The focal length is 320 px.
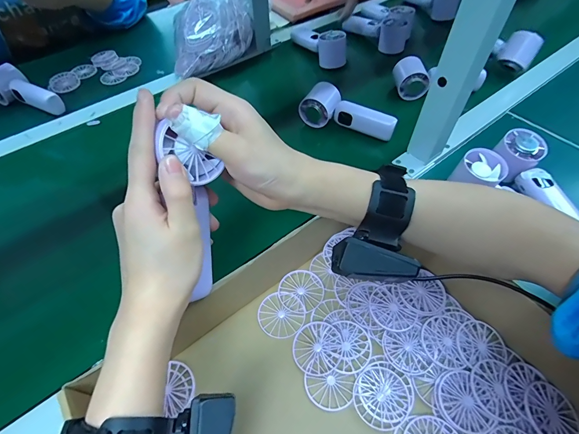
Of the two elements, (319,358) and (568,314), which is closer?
(568,314)

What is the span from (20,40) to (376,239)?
83.9 centimetres

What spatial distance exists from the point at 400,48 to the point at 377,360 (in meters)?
0.622

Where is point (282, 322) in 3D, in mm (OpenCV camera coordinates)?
(-8, 114, 348)

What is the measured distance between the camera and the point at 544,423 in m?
0.283

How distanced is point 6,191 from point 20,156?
497 mm

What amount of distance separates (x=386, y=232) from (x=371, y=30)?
1.966 feet

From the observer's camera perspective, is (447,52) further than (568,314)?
Yes

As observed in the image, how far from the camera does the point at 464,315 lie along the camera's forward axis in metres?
0.338

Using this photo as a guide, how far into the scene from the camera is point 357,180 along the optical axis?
0.263m

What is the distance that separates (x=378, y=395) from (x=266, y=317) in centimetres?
13.1

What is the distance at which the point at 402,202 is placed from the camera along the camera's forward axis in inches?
10.14

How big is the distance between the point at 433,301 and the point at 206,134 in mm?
286

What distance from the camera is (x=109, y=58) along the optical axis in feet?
2.227

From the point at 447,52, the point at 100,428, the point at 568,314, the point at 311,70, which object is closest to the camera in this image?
the point at 100,428

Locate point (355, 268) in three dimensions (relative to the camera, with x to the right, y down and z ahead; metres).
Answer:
(0.054, 0.042, 0.266)

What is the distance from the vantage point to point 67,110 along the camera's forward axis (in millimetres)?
576

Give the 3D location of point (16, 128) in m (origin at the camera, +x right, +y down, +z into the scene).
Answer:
(-0.517, -0.168, 0.614)

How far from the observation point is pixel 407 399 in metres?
0.298

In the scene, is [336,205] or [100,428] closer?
[100,428]

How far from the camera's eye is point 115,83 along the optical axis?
62.8 cm

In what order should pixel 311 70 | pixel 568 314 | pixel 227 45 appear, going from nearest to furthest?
pixel 568 314 < pixel 227 45 < pixel 311 70

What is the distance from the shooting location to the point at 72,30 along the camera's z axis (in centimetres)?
72.0
